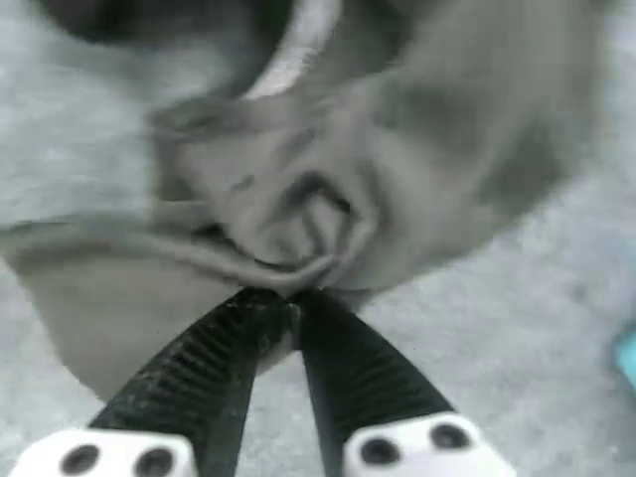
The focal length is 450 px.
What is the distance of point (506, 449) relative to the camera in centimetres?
16.4

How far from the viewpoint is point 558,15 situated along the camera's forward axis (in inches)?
4.22

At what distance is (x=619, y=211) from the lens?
0.129m

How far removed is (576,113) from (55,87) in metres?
0.133

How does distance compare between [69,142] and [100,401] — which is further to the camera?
[100,401]

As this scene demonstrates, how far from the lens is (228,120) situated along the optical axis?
122 mm

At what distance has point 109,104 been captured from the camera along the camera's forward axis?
12.1 cm

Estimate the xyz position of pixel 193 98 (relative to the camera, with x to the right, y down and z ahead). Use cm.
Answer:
(-3.2, -3.6, 12.1)

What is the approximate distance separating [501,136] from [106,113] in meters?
0.105

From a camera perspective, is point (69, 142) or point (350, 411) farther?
point (69, 142)

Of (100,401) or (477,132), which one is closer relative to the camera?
(477,132)

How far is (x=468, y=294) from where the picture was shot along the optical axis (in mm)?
139

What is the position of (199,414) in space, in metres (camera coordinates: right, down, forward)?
(-0.021, 0.034, 0.085)

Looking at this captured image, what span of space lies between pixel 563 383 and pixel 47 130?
176 mm

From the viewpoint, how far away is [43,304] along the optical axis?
13.2 centimetres

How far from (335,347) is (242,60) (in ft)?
0.251

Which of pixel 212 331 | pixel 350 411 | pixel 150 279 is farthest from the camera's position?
pixel 150 279

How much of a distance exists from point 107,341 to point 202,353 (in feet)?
0.162

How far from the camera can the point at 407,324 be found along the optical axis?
0.142m

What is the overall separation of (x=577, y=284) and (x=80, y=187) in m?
0.149

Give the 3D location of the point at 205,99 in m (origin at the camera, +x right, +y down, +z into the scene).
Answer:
(-0.029, -0.035, 0.121)

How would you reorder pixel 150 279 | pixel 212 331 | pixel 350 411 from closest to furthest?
pixel 350 411 → pixel 212 331 → pixel 150 279

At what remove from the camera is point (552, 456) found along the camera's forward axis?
0.167 meters
